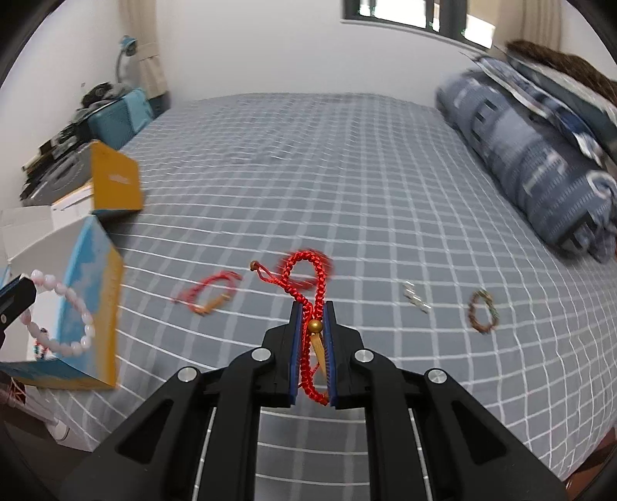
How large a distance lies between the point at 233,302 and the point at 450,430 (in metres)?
0.287

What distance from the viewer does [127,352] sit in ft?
0.751

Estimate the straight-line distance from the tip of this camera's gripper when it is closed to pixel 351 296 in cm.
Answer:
18.1

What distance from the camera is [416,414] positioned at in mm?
63

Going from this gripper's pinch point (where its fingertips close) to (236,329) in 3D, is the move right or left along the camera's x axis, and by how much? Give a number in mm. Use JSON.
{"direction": "left", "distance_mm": 96}

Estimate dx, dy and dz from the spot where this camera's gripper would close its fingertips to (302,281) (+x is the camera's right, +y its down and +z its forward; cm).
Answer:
(-1.8, 0.4, 19.0)

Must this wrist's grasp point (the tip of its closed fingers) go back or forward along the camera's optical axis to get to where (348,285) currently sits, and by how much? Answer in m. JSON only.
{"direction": "forward", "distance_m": 0.186}

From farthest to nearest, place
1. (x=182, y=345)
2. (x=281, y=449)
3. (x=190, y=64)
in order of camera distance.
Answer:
(x=190, y=64)
(x=182, y=345)
(x=281, y=449)

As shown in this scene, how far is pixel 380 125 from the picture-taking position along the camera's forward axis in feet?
2.473

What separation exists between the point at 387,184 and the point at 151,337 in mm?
539

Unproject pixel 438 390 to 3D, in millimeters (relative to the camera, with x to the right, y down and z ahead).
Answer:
(39, 44, 58)

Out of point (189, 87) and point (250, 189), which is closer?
point (250, 189)

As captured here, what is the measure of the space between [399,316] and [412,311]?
0.019 meters

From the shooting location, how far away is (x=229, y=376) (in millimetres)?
66

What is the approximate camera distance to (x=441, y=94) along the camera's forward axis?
30.55 inches

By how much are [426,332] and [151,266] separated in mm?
424

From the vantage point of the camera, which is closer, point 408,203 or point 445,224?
point 445,224

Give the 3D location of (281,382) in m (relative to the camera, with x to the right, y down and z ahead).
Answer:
(-0.011, 0.042, 0.067)

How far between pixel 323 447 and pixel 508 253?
444mm

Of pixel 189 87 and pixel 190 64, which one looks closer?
pixel 190 64

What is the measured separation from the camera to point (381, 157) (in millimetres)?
614

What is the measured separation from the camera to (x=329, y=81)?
89.7cm

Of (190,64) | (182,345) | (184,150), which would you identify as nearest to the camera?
(182,345)

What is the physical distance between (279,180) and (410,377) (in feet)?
1.647

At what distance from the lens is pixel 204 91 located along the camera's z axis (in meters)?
0.961

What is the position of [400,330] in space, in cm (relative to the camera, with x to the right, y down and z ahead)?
(10.5, 9.7, 26.7)

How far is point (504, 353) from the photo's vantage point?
226 mm
